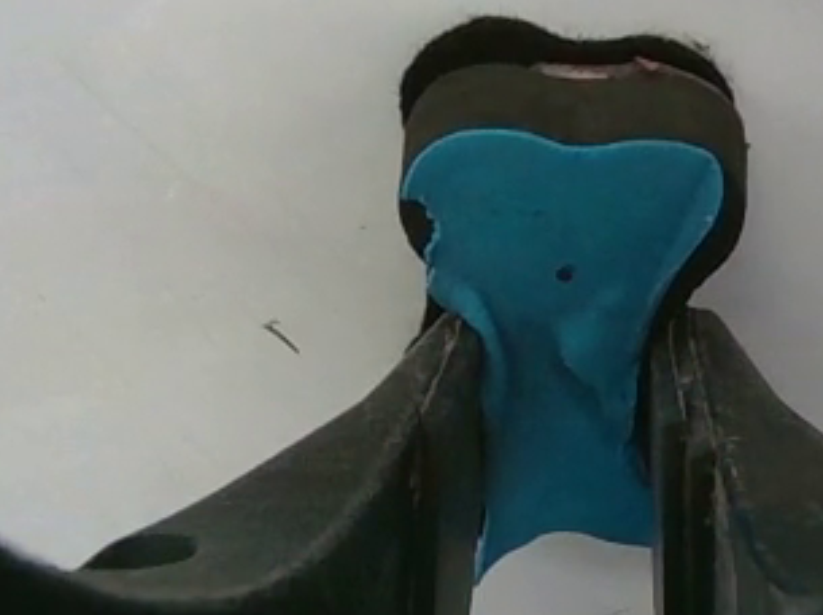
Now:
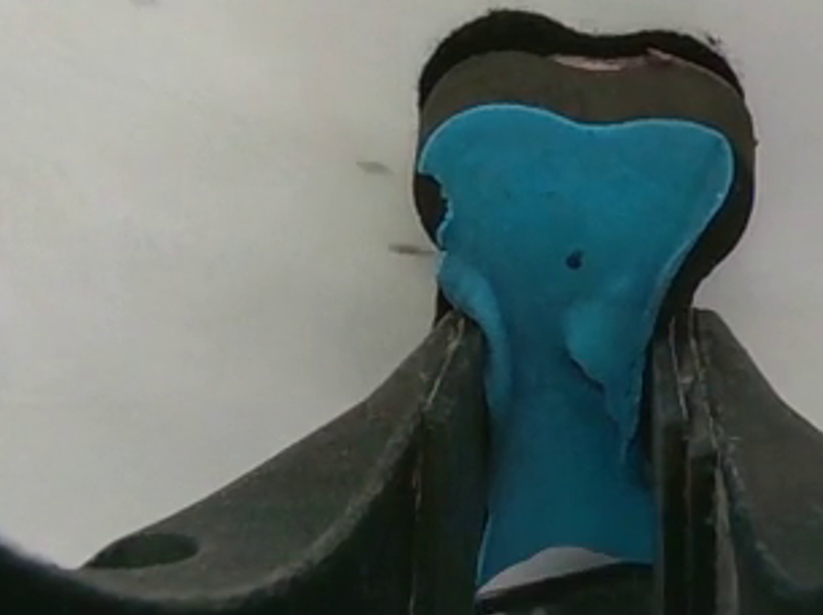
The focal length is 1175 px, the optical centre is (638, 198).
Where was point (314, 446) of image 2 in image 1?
on the gripper
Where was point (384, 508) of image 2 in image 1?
on the gripper
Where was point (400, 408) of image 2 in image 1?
on the gripper
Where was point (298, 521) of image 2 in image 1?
on the gripper
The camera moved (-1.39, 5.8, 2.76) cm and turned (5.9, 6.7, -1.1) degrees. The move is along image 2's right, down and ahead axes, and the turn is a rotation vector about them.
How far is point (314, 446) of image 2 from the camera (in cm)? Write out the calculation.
Same point in image 1: it moves with the camera, so can't triangulate
Depth by eye ≈ 9.7 cm
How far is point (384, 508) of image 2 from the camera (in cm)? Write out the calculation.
Same point in image 1: it moves with the camera, so can't triangulate
Depth by eye ≈ 8.3 cm
